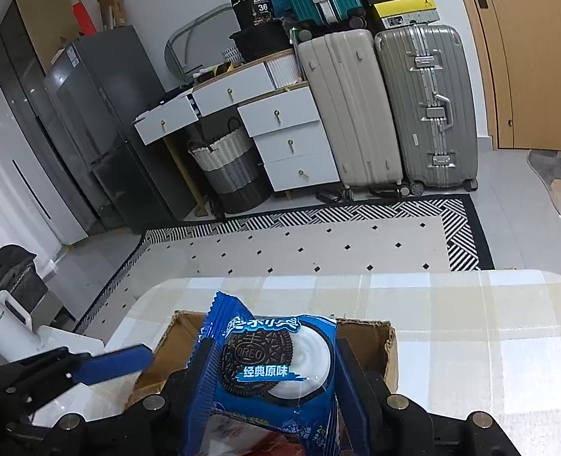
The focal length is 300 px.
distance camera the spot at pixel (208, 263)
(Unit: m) Looks like 1.320 m.
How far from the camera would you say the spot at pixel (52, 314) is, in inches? Looks like 48.5 in.
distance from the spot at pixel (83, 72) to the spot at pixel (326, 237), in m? Straight line: 1.613 m.
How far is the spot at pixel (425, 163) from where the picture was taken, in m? Its depth is about 1.119 m.
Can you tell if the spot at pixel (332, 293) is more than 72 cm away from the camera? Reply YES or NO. NO.
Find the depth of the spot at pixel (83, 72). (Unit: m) The spot at pixel (83, 72) sits about 1.234 m away.
